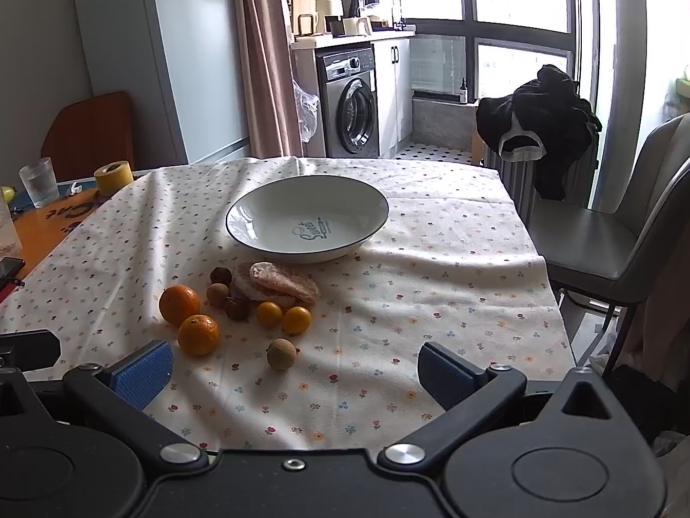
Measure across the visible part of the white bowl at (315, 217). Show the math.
True size ≈ 20.1 cm
Edge pixels: (226, 225), (388, 213)
Apparent size = √((388 − 226)² + (225 − 213)²) = 162 px
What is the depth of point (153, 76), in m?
1.115
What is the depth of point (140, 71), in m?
1.133
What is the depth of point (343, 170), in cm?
67.1
